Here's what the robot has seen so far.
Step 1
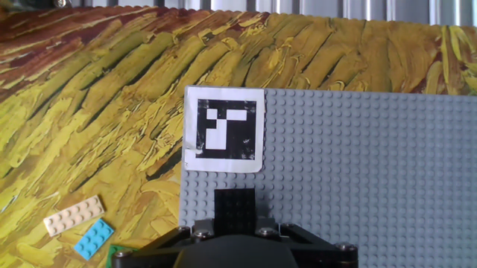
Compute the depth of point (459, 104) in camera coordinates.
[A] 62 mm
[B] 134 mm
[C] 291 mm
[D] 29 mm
C
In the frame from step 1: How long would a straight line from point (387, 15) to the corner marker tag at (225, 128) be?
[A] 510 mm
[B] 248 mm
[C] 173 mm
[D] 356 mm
C
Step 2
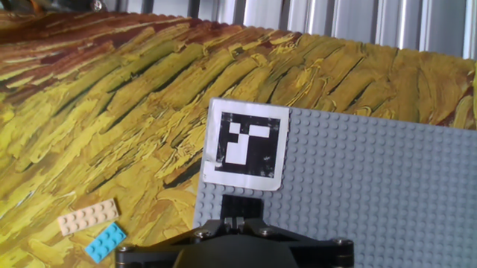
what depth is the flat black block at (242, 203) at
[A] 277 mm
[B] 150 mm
A
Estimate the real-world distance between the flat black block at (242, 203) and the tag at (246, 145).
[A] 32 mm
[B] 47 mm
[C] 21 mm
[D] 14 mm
B
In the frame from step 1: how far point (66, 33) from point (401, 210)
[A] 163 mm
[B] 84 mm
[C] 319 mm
C
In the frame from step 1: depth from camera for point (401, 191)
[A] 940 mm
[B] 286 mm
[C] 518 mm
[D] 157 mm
B
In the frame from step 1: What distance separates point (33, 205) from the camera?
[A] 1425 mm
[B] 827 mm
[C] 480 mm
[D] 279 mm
D
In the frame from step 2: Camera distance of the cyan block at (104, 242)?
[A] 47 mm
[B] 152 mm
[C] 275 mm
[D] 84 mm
C
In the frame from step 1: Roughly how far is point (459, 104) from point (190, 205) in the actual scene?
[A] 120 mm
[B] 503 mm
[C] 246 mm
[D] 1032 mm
C
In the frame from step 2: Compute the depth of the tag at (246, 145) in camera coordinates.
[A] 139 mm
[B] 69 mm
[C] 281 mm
C
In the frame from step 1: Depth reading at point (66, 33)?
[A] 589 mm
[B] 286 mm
B
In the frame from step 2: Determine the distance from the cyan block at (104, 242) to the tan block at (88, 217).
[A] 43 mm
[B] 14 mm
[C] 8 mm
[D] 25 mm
D
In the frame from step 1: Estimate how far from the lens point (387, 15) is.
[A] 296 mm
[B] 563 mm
A
